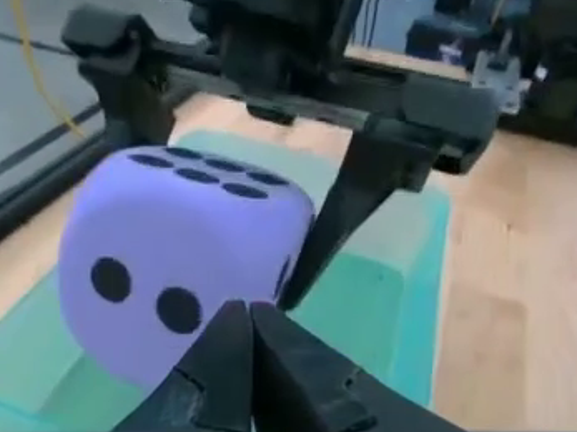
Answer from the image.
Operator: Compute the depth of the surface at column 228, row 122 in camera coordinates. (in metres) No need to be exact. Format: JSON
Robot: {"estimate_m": 0.55}
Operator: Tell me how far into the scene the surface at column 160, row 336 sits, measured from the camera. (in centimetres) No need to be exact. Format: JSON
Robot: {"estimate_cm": 18}
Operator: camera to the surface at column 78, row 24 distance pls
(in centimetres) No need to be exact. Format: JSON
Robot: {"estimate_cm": 22}
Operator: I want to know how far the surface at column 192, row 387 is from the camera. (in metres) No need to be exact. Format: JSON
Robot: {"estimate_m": 0.07}
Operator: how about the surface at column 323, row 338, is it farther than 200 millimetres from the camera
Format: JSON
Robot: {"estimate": true}
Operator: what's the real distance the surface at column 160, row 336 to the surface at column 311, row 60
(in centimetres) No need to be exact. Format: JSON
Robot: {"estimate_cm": 12}
